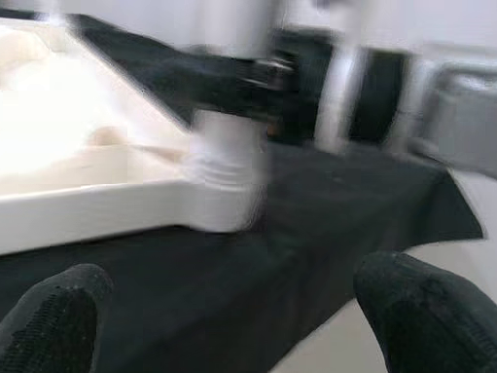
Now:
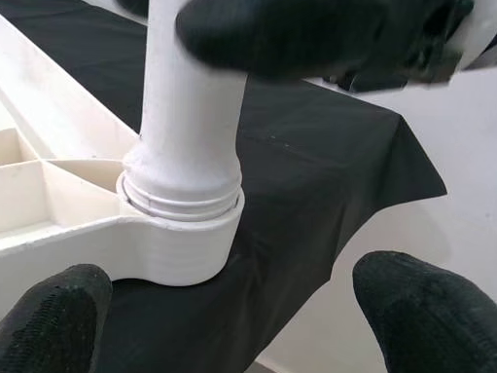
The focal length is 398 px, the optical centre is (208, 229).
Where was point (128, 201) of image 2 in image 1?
moved
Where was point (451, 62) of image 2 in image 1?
moved
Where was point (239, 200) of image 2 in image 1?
moved
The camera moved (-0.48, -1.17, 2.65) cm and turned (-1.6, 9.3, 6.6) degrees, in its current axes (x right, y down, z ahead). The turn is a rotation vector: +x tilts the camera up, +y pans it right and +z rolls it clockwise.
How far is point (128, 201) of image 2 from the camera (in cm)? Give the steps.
Same point in image 1: it moved, so can't triangulate
Depth by eye ≈ 19.0 cm
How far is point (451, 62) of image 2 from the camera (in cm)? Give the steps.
Same point in image 1: it moved, so can't triangulate
Depth by eye ≈ 14.3 cm
